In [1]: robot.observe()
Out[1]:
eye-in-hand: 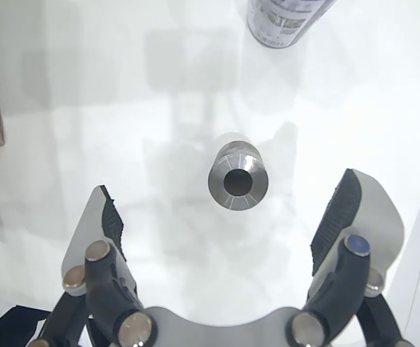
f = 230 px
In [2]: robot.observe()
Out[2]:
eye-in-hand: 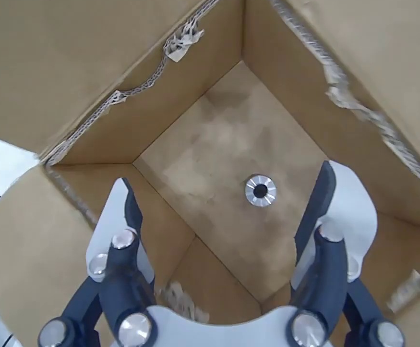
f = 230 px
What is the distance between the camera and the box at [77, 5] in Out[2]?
Roughly 0.132m
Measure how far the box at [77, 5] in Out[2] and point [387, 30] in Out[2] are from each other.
Roughly 0.203m
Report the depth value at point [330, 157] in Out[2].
Roughly 0.307m
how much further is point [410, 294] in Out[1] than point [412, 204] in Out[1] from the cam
Roughly 0.632m
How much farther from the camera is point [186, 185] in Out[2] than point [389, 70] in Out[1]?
0.192m
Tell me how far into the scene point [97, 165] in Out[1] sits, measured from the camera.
Roughly 0.204m
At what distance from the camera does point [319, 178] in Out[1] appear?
Roughly 0.180m
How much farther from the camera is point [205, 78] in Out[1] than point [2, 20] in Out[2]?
0.051m
